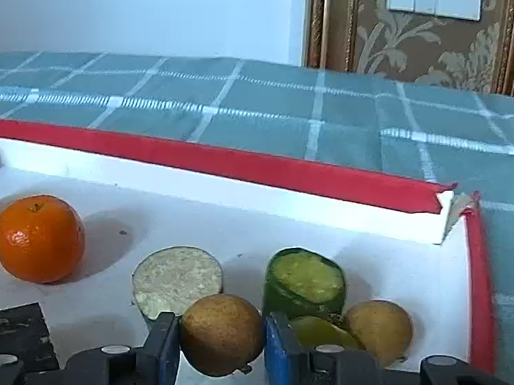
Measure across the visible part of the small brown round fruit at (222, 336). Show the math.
Real size ≈ 2.3 cm
Endpoints: (221, 293), (224, 375)
Apparent size = sqrt((224 - 221)^2 + (375 - 293)^2) = 82 px
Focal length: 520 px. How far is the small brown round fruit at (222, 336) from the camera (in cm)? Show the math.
Distance from the camera = focal length * real size / apparent size = 520 * 2.3 / 82 = 14.6 cm
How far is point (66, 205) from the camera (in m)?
0.240
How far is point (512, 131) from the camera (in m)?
0.446
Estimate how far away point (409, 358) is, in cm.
20.2
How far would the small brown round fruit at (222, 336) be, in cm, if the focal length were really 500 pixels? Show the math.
Distance from the camera = focal length * real size / apparent size = 500 * 2.3 / 82 = 14.0 cm
